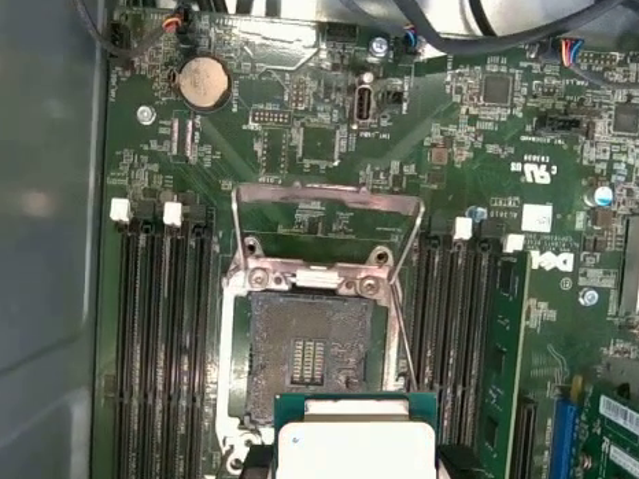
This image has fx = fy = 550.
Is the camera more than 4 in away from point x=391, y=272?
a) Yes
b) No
a)
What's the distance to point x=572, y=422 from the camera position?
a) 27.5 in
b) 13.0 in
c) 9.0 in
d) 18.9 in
c)
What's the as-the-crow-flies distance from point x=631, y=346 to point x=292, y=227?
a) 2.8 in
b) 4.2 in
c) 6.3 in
c)
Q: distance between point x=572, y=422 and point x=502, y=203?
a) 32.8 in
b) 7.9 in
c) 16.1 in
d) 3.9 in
d)
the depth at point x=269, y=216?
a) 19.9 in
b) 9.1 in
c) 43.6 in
b)
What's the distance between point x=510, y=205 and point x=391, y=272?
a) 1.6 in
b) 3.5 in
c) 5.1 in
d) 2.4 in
d)
